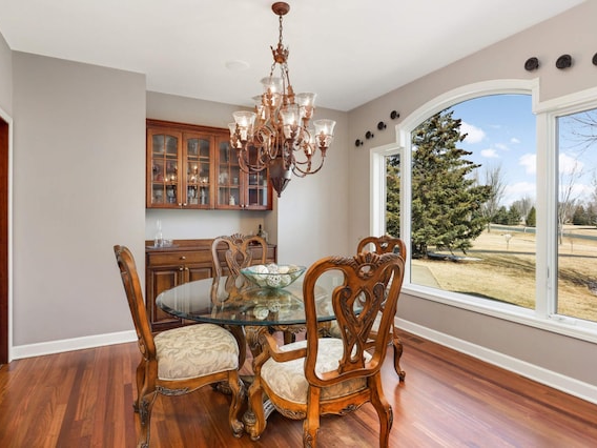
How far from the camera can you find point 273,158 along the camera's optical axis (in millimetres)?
2474

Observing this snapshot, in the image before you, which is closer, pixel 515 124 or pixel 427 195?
pixel 515 124

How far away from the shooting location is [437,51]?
128 inches

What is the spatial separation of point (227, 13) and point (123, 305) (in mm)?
2851

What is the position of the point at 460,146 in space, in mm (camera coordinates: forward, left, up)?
(3741, -1678, 799)

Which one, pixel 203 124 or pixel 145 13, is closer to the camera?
pixel 145 13

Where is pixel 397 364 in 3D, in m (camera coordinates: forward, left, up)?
(2.78, -0.76, -1.08)

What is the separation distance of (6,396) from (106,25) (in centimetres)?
281

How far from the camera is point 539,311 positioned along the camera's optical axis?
2832 mm

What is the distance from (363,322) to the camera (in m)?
1.68

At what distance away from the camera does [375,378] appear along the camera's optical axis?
1.81 metres

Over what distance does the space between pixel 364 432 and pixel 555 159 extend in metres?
2.45

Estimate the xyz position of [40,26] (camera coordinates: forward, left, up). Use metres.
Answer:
(2.83, 2.03, 1.55)

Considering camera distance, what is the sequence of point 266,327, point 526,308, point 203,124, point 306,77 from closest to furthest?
point 266,327 < point 526,308 < point 306,77 < point 203,124

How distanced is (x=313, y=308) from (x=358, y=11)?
2.20 m

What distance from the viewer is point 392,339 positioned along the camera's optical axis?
2686 millimetres

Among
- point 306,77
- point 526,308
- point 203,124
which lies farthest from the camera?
point 203,124

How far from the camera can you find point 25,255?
3.27m

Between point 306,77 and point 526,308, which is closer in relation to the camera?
point 526,308

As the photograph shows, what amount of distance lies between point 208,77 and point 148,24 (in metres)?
1.05

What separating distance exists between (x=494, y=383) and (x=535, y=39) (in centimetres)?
266

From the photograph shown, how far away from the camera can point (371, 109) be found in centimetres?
461

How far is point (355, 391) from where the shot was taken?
179cm
